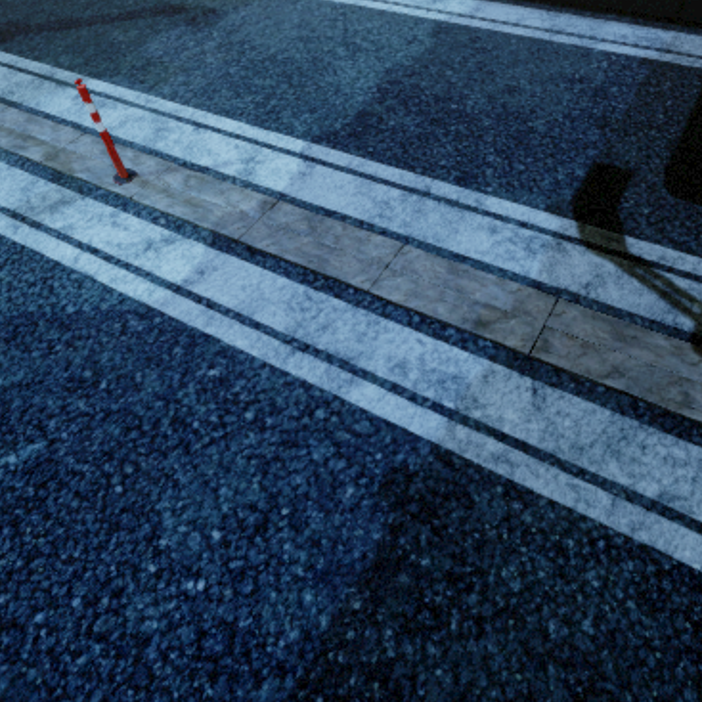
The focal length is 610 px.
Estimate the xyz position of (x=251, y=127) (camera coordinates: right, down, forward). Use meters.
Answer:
(-0.99, -2.27, 6.01)

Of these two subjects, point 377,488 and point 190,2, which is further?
point 190,2

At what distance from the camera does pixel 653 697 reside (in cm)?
284

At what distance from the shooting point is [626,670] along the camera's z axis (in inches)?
115

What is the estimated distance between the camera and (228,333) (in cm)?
443

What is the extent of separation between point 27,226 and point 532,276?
4297mm

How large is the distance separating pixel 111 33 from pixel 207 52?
158 cm

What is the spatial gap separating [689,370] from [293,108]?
177 inches

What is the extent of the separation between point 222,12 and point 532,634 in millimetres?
7921

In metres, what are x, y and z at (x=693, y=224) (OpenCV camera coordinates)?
(2.66, -0.99, 4.46)

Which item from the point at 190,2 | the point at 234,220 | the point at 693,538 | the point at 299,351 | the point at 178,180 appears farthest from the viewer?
the point at 190,2

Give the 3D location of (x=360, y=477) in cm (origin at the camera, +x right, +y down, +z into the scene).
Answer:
(7, 70, 365)

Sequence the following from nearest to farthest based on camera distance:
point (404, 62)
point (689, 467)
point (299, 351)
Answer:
point (689, 467), point (299, 351), point (404, 62)

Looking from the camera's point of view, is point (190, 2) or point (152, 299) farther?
point (190, 2)

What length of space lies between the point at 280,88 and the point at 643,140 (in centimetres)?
375

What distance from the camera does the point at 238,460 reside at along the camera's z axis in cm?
383

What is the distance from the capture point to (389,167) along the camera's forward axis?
5.35m

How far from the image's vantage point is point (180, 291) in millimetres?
4743

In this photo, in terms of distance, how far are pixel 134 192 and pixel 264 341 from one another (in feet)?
7.40

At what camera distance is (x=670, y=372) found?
3731 mm

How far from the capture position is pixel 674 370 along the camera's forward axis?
3735 mm

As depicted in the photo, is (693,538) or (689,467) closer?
(693,538)

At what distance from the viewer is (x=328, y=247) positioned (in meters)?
4.80
